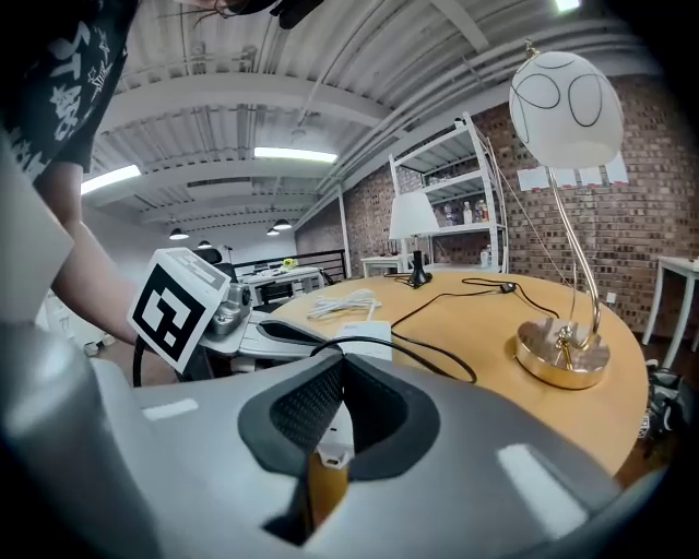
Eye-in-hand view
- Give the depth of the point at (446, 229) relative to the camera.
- 123 centimeters
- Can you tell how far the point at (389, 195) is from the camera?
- 229 centimeters
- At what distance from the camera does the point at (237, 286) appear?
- 14 centimeters
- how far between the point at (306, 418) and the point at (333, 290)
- 61 centimeters
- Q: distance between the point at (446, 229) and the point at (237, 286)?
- 147 centimeters
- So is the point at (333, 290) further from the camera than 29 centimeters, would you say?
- yes
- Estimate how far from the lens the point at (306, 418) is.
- 7 centimeters
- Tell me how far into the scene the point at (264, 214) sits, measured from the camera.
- 437 centimeters
